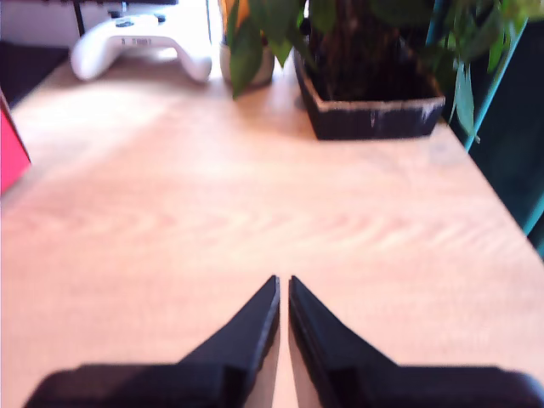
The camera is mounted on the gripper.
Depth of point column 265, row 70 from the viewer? 17.1 inches
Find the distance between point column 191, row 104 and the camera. 16.4 inches
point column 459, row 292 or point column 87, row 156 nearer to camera Point column 459, row 292
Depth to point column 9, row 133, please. 11.5 inches
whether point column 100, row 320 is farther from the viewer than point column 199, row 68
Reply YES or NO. NO
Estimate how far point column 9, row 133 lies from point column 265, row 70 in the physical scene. 10.0 inches
